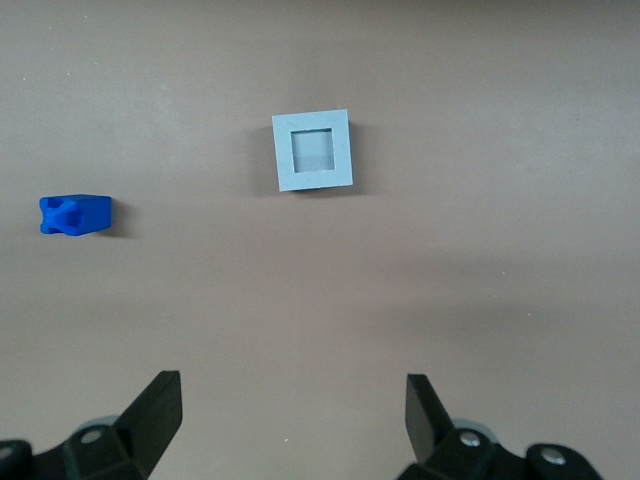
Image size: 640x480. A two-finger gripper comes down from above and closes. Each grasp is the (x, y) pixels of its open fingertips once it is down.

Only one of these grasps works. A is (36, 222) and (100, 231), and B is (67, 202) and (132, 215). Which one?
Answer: A

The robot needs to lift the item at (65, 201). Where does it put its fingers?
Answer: [[69, 187], [69, 241]]

